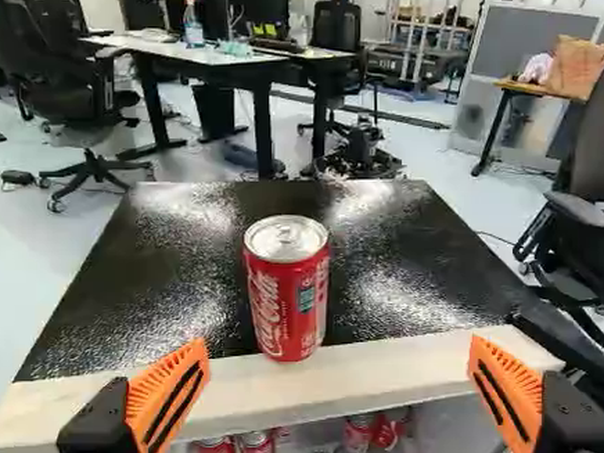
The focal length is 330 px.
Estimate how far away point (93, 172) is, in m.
1.983
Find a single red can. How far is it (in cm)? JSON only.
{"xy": [286, 291], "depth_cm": 21.6}
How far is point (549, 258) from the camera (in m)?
1.197
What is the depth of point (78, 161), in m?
2.417
